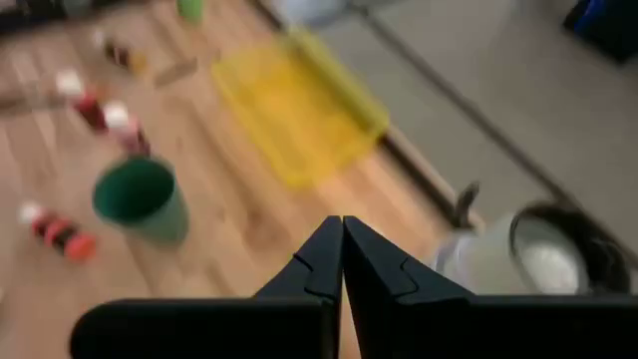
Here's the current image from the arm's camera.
* **the cup near column 140, row 199 lateral position vs fingertips:** left by 237mm
* **the cup near column 140, row 199 forward distance from tips along the approach axis:** 279mm
